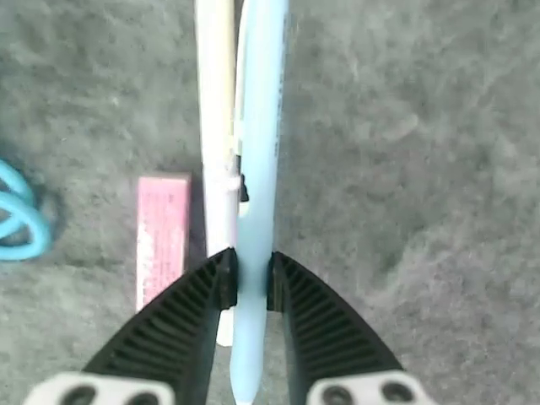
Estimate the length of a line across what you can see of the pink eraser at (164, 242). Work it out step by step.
True span ≈ 1.8 cm
Opposite edges: (136, 242), (187, 243)
Apparent span = √((187 - 136)² + (243 - 242)²) = 51 px
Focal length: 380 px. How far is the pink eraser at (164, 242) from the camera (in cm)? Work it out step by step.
Depth = focal length × true span / apparent span = 380 × 1.8 / 51 = 13.4 cm
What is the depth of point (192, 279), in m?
0.111
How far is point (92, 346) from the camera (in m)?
0.158
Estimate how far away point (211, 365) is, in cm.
10.1
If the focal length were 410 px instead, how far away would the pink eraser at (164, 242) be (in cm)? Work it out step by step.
Depth = focal length × true span / apparent span = 410 × 1.8 / 51 = 14.5 cm
